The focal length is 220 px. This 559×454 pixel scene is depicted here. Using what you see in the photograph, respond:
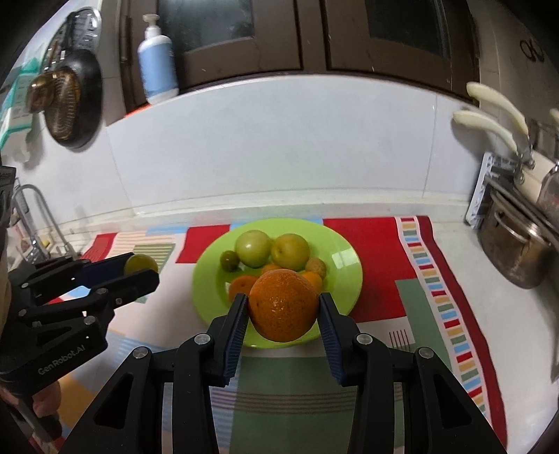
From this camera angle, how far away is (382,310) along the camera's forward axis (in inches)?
8.82

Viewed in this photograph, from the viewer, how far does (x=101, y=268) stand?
0.119 meters

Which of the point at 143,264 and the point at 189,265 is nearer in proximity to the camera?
the point at 143,264

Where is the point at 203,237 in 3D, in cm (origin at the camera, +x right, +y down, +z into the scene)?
(-13.5, -0.4, 35.2)

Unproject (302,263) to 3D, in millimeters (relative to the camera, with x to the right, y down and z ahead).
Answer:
(24, 29, 262)

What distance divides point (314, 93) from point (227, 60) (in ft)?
0.564

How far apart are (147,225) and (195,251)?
15.3cm

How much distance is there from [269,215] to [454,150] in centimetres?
36.6

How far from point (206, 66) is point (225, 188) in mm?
233

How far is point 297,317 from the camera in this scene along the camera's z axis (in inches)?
3.85

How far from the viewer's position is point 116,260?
131mm

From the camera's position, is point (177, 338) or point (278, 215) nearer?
point (177, 338)

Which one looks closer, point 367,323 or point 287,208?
point 367,323

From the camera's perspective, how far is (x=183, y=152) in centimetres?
30.7

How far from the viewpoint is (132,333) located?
0.699ft

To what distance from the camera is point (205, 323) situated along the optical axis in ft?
0.754

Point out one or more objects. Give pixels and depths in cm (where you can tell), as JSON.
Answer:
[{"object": "green plate", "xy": [344, 262], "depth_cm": 27.0}, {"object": "matt patterned cloth", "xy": [427, 320], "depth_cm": 20.0}, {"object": "orange", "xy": [283, 305], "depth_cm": 9.9}, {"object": "brushed metal pot", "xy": [514, 251]}]

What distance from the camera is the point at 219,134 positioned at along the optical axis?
0.958 feet
